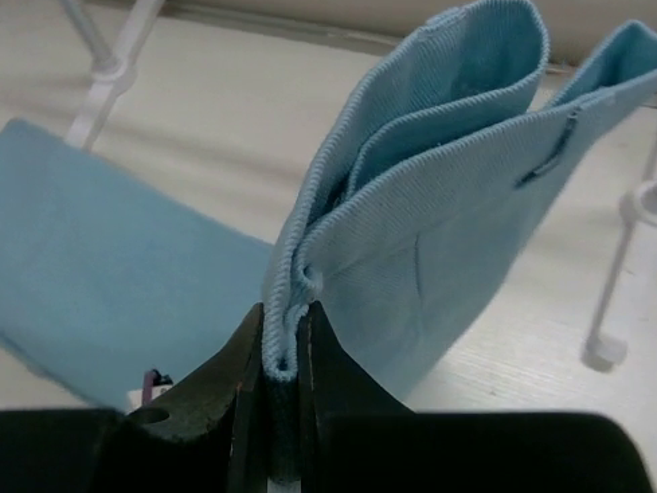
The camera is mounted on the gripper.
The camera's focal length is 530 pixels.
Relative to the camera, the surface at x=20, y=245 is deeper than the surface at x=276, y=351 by 534 mm.
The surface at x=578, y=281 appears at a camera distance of 569 mm.
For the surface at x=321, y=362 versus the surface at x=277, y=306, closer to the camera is the surface at x=321, y=362.
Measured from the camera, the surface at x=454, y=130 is 159 mm away.
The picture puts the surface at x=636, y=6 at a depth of 606 mm.
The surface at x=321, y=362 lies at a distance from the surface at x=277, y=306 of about 27 mm.
